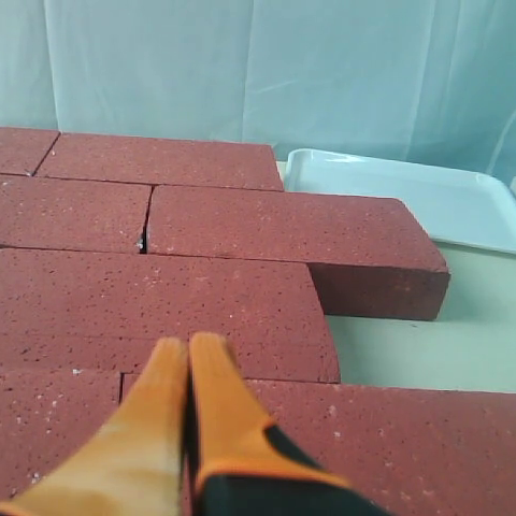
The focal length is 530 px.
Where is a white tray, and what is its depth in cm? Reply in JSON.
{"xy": [461, 206], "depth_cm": 61.4}
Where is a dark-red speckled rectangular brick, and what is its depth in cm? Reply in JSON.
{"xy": [80, 156], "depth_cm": 54.7}
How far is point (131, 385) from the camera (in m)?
0.286
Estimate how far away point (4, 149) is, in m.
0.546
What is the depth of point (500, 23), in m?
0.633
